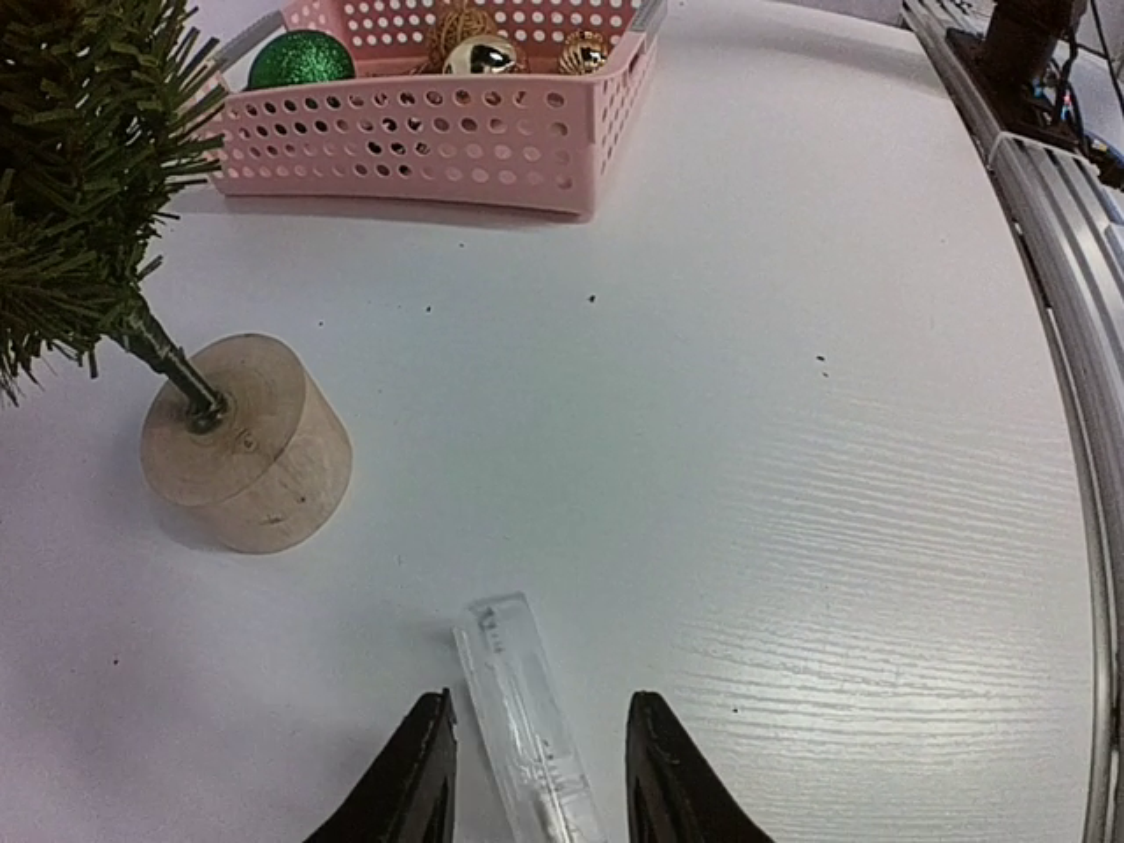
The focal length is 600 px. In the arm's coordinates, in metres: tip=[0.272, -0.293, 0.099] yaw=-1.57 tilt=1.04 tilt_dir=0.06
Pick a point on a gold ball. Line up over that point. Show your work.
Gold ball: at (485, 53)
Spot straight below the gripper: (573, 742)
Error right in the image ≈ -0.043 m
Error up in the image ≈ 0.359 m
Image right, in the arm's axes = (cos(yaw), sin(yaw)) = (cos(-1.57), sin(-1.57)) = (0.001, -1.000)
Image up, in the arm's axes = (-sin(yaw), cos(yaw)) = (1.000, 0.001)
Move = error right × image right + error up × image up = -0.043 × (0.001, -1.000) + 0.359 × (1.000, 0.001) = (0.359, 0.043) m
Goal = tip + move = (0.272, -0.293) + (0.359, 0.043) = (0.631, -0.250) m
Length of the move = √(0.359² + 0.043²) = 0.362 m
Already lined up (within 0.02 m)? 0.362 ≥ 0.02, so no
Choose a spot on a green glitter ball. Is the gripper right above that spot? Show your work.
Green glitter ball: at (306, 57)
Spot straight below the gripper: (573, 742)
Error right in the image ≈ -0.164 m
Error up in the image ≈ 0.371 m
Image right, in the arm's axes = (cos(yaw), sin(yaw)) = (cos(-1.57), sin(-1.57)) = (0.001, -1.000)
Image up, in the arm's axes = (-sin(yaw), cos(yaw)) = (1.000, 0.001)
Move = error right × image right + error up × image up = -0.164 × (0.001, -1.000) + 0.371 × (1.000, 0.001) = (0.371, 0.164) m
Goal = tip + move = (0.272, -0.293) + (0.371, 0.164) = (0.643, -0.129) m
Length of the move = √(0.371² + 0.164²) = 0.406 m
Lined up (within 0.02 m)? 0.406 ≥ 0.02, so no
